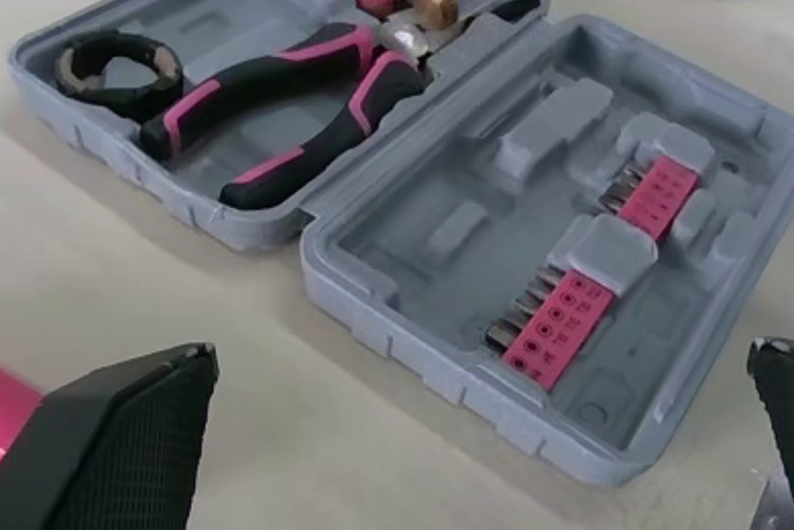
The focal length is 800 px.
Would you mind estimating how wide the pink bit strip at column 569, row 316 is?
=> approx. 1.6 cm
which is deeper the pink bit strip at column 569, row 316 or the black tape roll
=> the black tape roll
